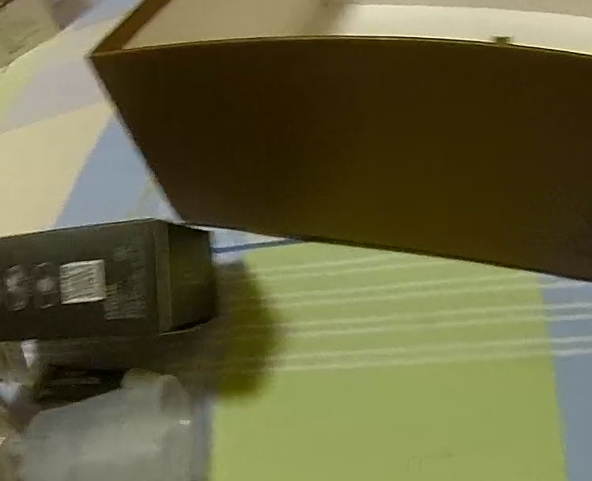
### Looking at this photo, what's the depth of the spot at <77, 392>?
10.1 in

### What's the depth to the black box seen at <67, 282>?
8.8 in

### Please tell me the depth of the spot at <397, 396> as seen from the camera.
9.4 in

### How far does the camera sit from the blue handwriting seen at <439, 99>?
no blue handwriting visible

